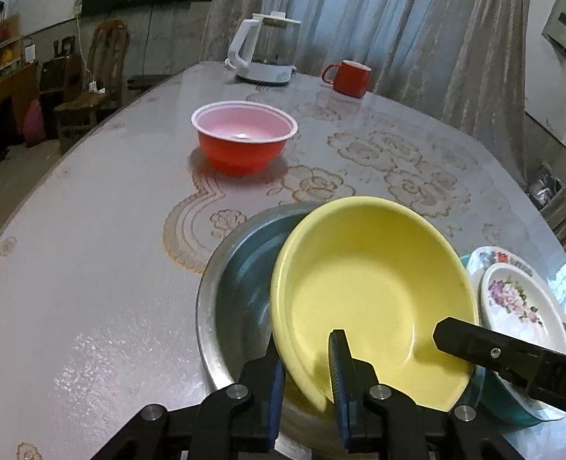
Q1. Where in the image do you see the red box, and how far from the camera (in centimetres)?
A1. not visible

Q2. Locate the yellow bowl and estimate the distance from the camera (centimetres).
A2. x=372, y=291, 15.5 cm

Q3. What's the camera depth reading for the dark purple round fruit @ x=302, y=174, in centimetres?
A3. no dark purple round fruit in view

Q4. Please verify whether the lens is less than 40 cm from the red bowl. Yes or no?
A4. yes

Q5. How do the surface at x=448, y=421 and the flower plate @ x=523, y=304 compare, which is closer to the camera?
A5. the surface at x=448, y=421

